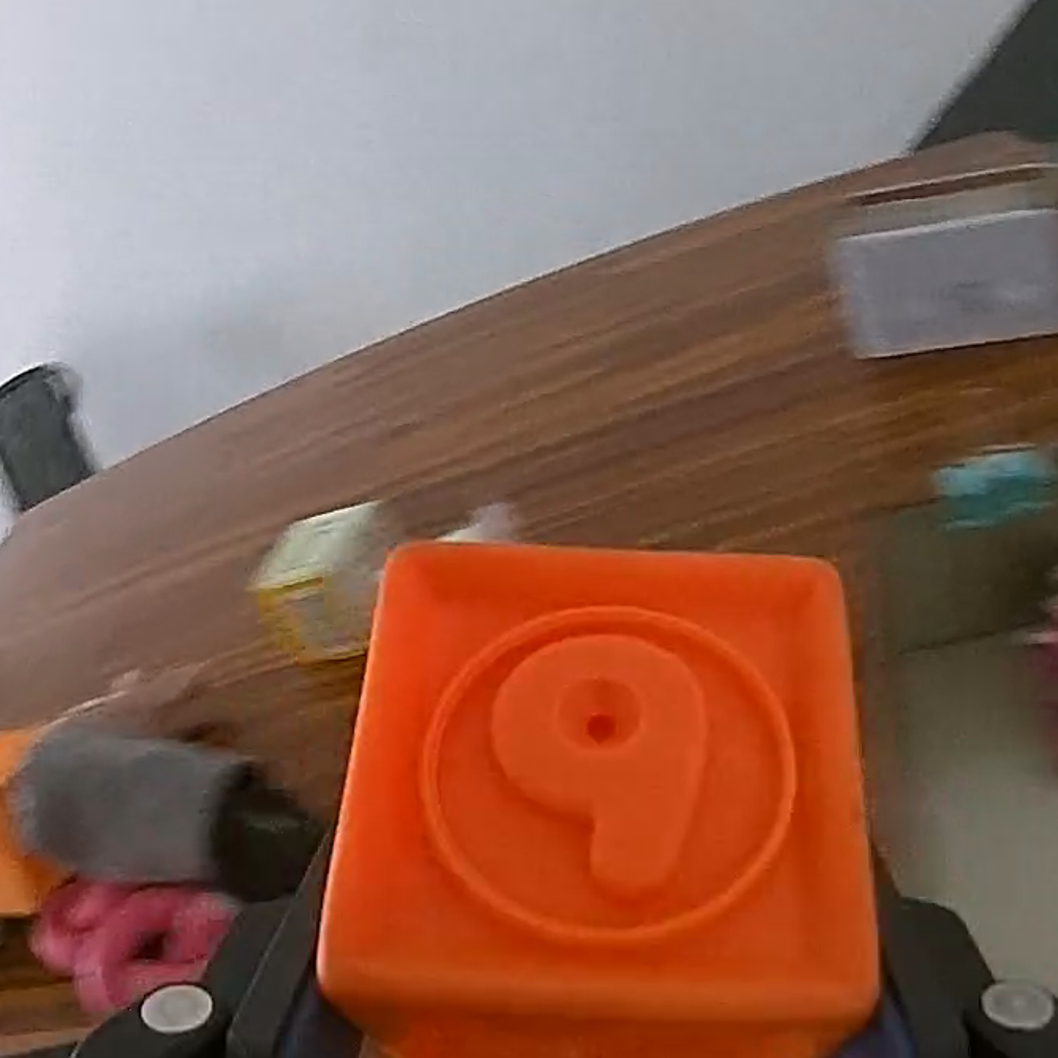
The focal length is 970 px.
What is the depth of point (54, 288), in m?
2.029
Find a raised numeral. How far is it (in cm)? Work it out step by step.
Pixel: (604, 807)
Endpoints: (538, 651), (688, 828)
Size in pixels = sqrt((688 - 538)**2 + (828 - 651)**2) = 232 px
Real size ~ 2.2 cm
Distance = focal length * real size / size in pixels = 970 * 2.2 / 232 = 9.2 cm
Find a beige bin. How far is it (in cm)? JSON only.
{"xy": [1006, 918], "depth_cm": 20.1}
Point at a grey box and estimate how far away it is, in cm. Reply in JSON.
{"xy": [951, 269], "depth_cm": 39.7}
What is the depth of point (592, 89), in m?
1.704
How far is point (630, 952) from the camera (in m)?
0.081
